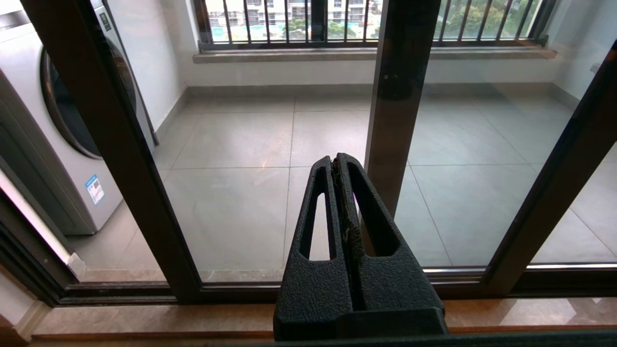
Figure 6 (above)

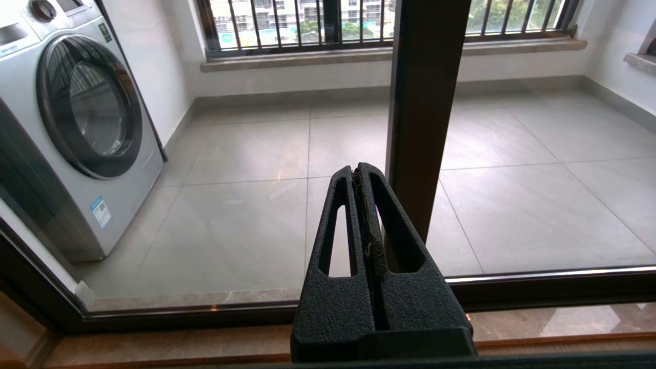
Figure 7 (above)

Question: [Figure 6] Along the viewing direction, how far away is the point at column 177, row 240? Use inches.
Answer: 27.9

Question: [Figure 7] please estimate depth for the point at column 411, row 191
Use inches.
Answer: 24.1

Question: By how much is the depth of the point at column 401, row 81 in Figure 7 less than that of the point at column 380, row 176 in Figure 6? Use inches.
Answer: 4.7

